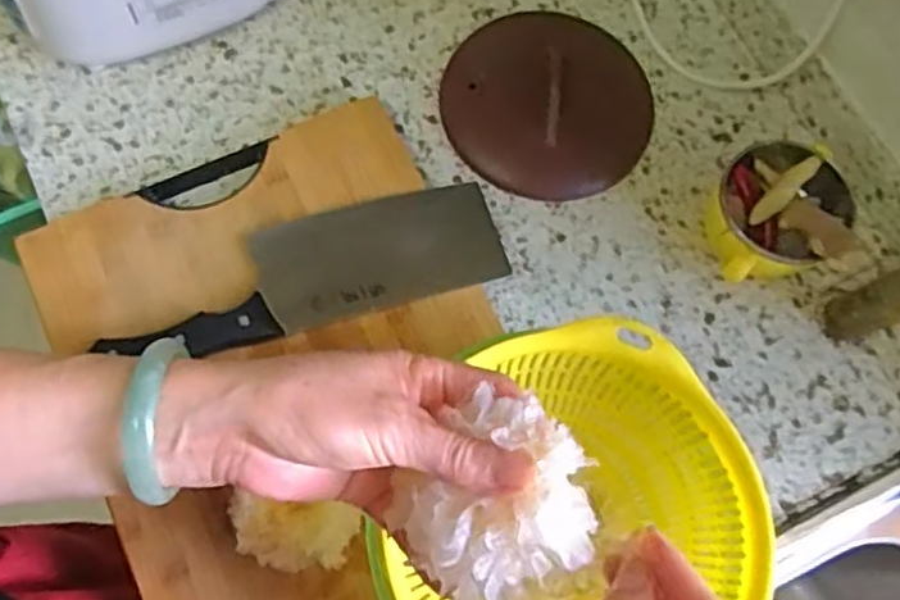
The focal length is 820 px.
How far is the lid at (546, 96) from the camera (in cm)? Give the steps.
Opposite edges: (438, 107), (654, 107)
Physical size ≈ 17.3 cm
Apparent size = 654 − 438 = 216 px
Depth = focal length × physical size / apparent size = 820 × 17.3 / 216 = 65.7 cm
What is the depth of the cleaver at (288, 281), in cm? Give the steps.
Opposite edges: (89, 349), (500, 237)
Physical size ≈ 30.2 cm
Apparent size = √((500 − 89)² + (349 − 237)²) = 426 px
Depth = focal length × physical size / apparent size = 820 × 30.2 / 426 = 58.1 cm
